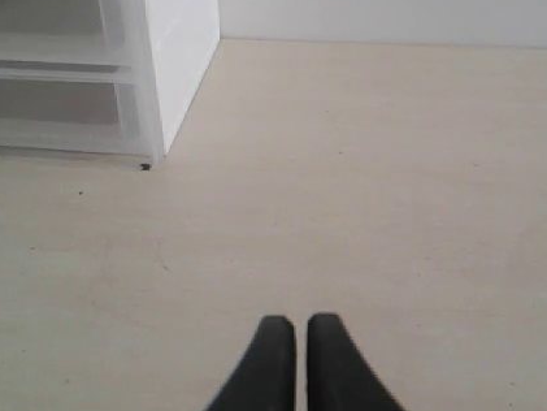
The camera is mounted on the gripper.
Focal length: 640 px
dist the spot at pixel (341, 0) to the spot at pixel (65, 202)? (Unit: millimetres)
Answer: About 344mm.
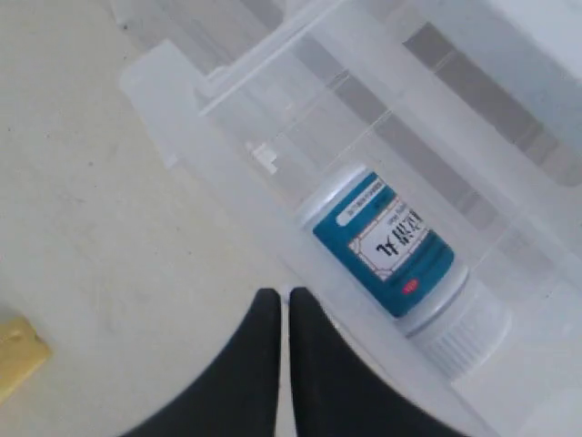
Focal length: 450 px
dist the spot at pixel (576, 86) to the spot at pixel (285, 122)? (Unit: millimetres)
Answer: About 169mm.
